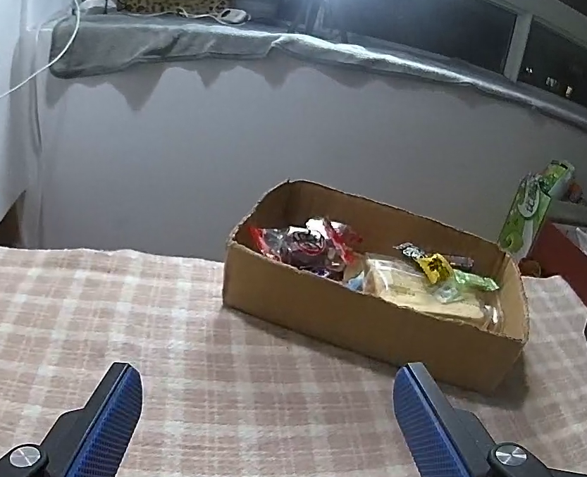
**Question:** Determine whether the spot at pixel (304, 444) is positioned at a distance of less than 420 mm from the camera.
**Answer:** yes

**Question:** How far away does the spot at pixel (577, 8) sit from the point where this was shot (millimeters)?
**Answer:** 1473

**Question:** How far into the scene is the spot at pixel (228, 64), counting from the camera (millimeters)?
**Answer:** 721

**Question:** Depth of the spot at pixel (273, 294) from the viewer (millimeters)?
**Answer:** 342

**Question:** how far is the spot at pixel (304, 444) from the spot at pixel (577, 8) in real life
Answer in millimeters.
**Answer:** 2148

